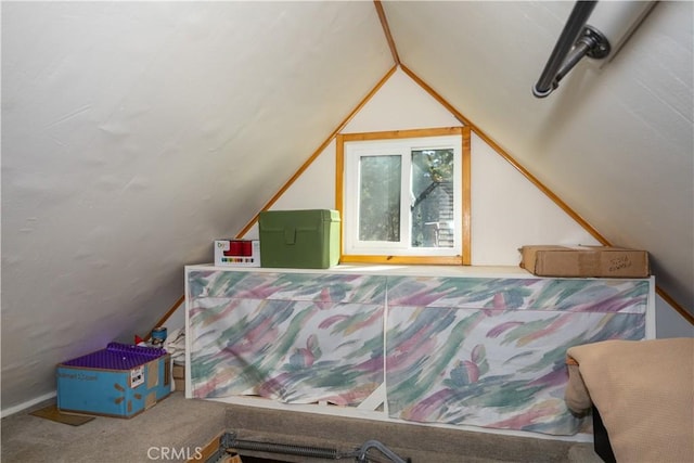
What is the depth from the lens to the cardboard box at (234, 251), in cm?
223.6
